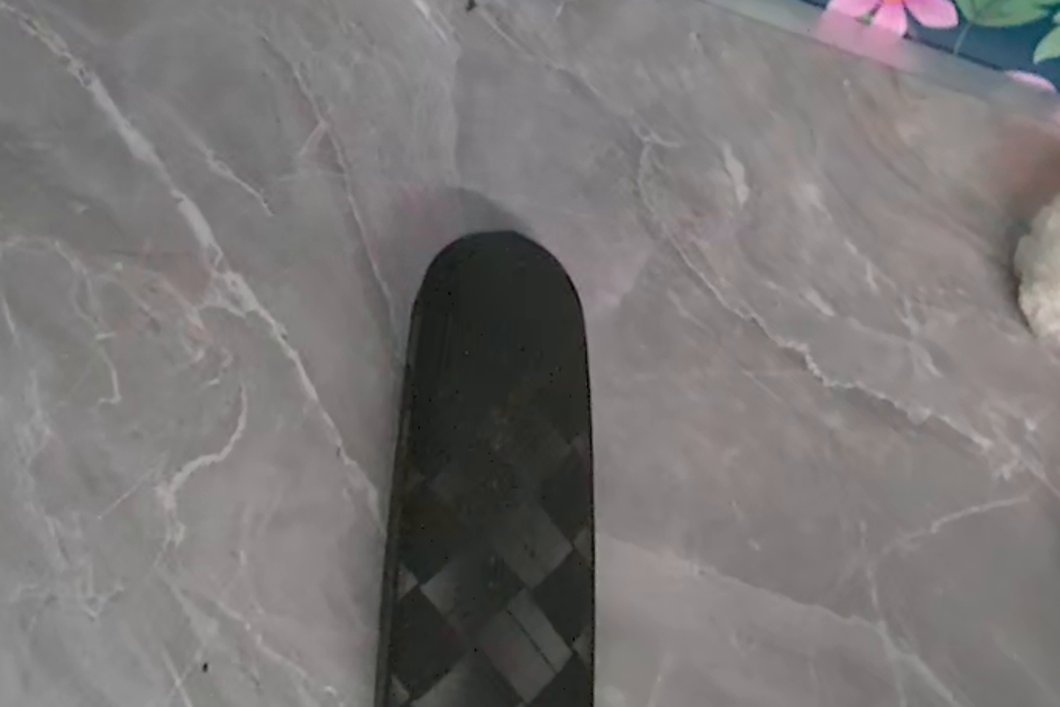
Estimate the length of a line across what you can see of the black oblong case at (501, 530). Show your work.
True size: about 6.1 cm
Edge pixels: (385, 524), (594, 536)
Size in the image = sqrt((594 - 385)^2 + (536 - 524)^2) = 209 px
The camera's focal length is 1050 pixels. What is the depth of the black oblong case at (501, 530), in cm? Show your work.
Depth = focal length * true size / size in the image = 1050 * 6.1 / 209 = 30.6 cm
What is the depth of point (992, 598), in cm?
36.0
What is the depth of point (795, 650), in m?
0.338
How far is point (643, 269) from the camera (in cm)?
38.8
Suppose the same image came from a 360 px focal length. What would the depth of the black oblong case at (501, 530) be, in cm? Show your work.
Depth = focal length * true size / size in the image = 360 * 6.1 / 209 = 10.5 cm
